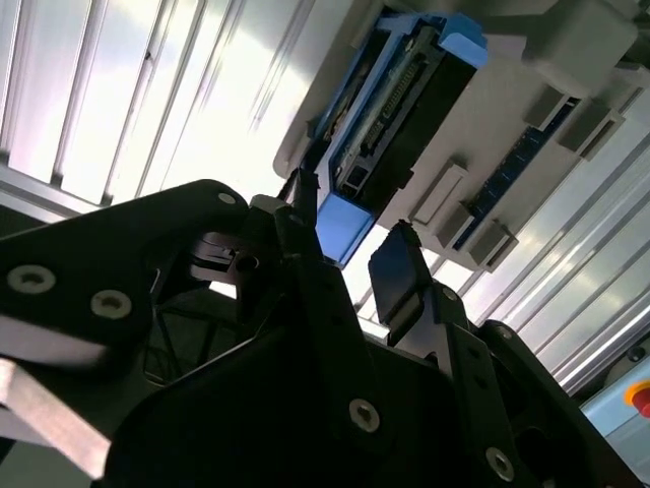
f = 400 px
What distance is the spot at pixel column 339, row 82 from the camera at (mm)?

About 282 mm.

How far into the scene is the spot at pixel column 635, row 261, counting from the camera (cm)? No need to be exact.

About 37 cm.

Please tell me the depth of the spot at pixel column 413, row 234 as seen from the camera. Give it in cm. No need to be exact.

About 15 cm.

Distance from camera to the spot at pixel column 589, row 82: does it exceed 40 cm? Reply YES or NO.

NO.

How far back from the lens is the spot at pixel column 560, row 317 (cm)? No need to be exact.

About 40 cm.

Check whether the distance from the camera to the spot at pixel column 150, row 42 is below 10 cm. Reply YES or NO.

NO.

